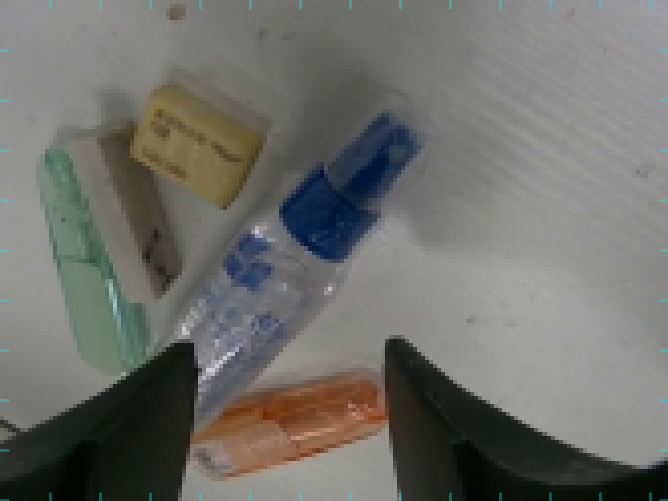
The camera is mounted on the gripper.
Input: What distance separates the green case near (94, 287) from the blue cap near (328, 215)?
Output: 9.3 centimetres
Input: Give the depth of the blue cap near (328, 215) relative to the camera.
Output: 15.0 centimetres
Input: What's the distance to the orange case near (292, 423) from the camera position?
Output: 20.9 centimetres
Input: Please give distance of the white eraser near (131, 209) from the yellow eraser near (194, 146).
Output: 2.9 centimetres
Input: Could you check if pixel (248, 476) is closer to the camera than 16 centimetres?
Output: no
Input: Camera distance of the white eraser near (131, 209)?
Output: 17.1 centimetres
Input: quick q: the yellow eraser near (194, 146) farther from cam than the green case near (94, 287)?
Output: no
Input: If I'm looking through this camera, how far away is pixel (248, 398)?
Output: 22.1 centimetres
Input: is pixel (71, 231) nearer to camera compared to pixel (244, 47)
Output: no
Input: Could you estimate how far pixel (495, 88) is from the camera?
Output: 15.1 centimetres
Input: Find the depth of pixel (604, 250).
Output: 16.5 centimetres
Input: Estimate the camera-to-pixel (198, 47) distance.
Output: 16.0 centimetres
